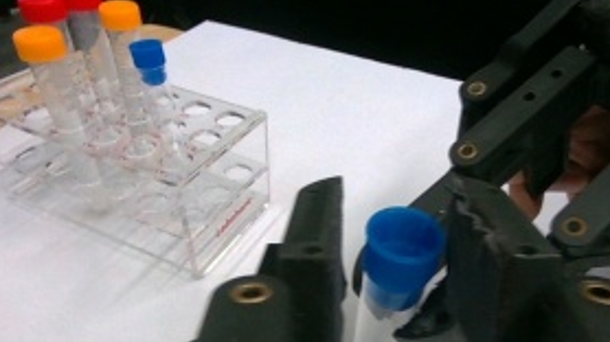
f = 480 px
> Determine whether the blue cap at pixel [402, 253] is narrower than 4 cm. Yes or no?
yes
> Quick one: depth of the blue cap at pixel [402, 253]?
10.1 cm
